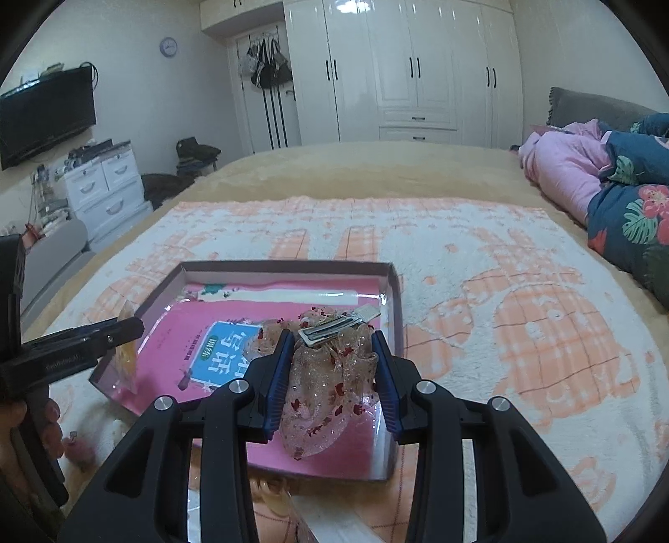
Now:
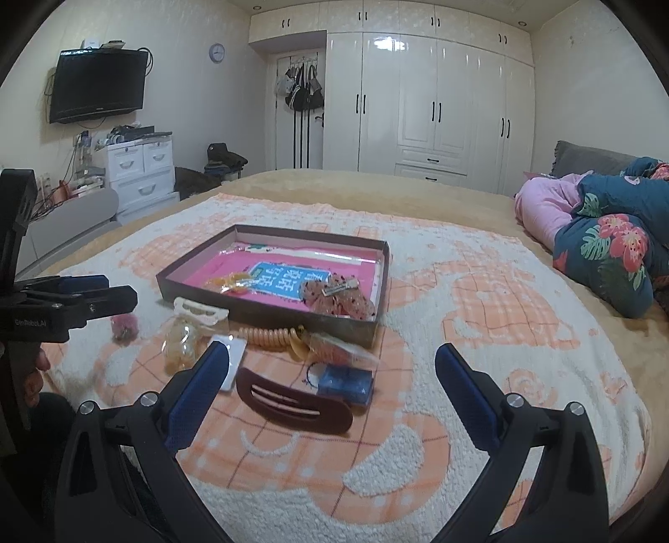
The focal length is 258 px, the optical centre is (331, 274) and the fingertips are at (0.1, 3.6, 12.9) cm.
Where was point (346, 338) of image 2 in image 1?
[343, 489]
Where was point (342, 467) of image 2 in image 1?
out of view
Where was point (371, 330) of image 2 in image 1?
[379, 484]
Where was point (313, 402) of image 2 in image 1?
out of view
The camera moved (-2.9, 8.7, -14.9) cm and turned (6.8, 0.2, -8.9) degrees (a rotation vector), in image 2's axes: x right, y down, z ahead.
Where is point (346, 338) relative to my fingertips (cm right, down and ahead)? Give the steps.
Same point in image 1: (343, 489)
Lens distortion: too large to triangulate
Depth by eye ≈ 26.0 cm
Right of the camera ≈ 1.5 cm
Down from the camera ≈ 6.6 cm
Offset = (right, down, depth) - fingertips = (1.5, 6.6, 26.0) - (0.1, 3.6, 12.9) = (1.4, 3.0, 13.1) cm
If I closed now, would that point be between the fingertips? no
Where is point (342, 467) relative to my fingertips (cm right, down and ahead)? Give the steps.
Same point in image 1: out of view, so can't triangulate
Depth by eye ≈ 14.4 cm
Right of the camera ≈ 0.8 cm
Down from the camera ≈ 13.7 cm
Offset = (right, down, depth) - fingertips = (0.8, 13.7, 14.4) - (0.1, 3.6, 12.9) = (0.7, 10.1, 1.5) cm
If I closed now, would that point be between the fingertips? no
